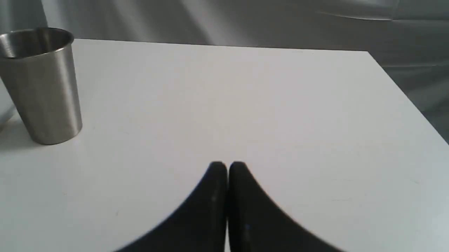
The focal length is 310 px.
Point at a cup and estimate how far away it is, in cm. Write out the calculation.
Position in the image: (41, 84)
Edge pixels: (34, 28), (45, 144)
Apparent size = sqrt((45 - 34)^2 + (144 - 28)^2) = 117 px
True size: about 14.1 cm
Distance = focal length * true size / apparent size = 310 * 14.1 / 117 = 37.4 cm
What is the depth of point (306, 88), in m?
0.57
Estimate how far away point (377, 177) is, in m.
0.39
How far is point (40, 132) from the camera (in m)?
0.37
